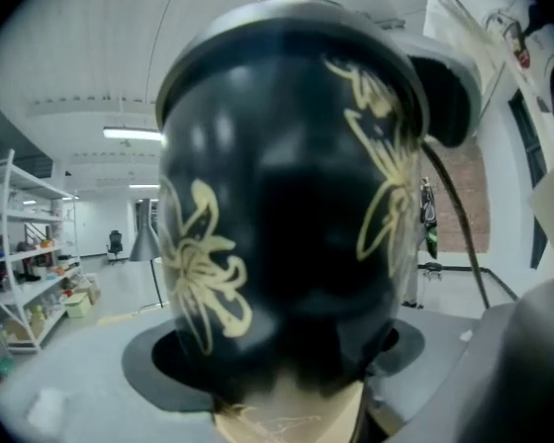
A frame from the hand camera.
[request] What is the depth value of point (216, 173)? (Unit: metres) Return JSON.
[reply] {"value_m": 0.100}
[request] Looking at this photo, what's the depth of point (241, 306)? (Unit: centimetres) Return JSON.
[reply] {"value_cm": 9.6}
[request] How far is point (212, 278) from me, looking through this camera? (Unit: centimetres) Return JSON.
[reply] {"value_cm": 9.8}
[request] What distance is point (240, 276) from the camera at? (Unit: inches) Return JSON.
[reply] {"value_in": 3.8}
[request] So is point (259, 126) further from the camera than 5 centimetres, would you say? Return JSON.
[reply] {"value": true}
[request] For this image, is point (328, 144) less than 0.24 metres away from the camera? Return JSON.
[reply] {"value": true}
